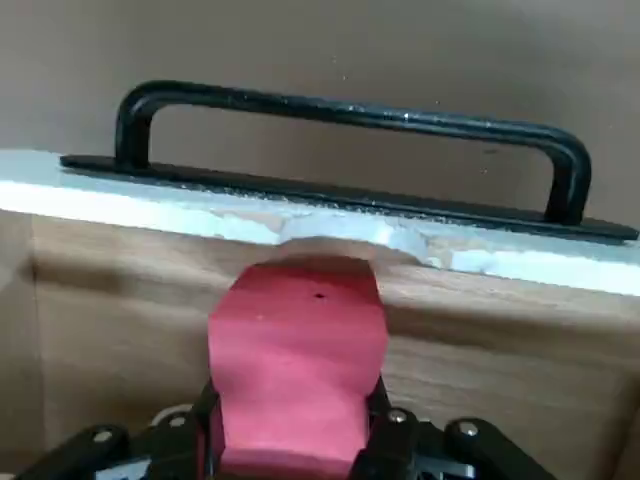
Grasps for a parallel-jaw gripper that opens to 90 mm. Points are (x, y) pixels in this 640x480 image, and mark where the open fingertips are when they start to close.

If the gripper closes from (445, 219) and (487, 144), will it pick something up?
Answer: No

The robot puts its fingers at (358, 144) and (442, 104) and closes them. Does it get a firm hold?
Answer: No

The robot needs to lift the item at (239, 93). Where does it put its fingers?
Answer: [[342, 155], [351, 77]]

